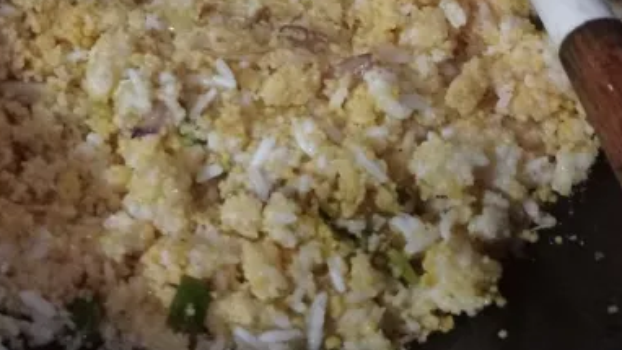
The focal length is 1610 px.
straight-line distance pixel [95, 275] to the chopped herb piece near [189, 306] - 0.024 m.
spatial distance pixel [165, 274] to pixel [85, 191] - 0.029 m.
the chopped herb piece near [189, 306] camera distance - 0.380 m.
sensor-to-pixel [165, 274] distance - 0.382 m.
